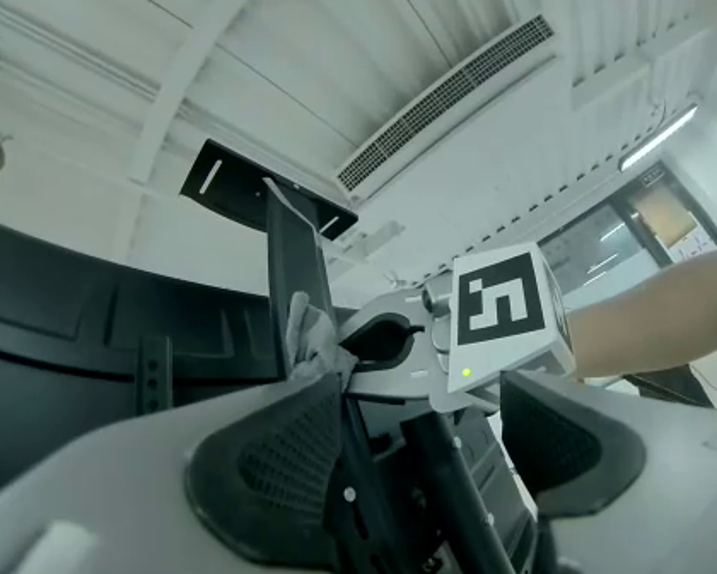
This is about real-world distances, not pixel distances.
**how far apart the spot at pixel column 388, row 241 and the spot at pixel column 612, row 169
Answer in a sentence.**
It comes to 3.005 m.

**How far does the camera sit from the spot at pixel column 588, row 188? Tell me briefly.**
Somewhere near 2.259 m.

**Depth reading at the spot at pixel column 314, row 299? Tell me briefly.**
0.284 m from the camera.

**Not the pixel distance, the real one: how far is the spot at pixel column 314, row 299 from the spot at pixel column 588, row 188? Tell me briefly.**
approx 3.686 m

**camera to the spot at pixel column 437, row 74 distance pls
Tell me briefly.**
Depth: 1.109 m.

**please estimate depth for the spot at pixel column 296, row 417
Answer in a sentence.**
I'd estimate 0.075 m.

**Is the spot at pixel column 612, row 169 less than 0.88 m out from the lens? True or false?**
false

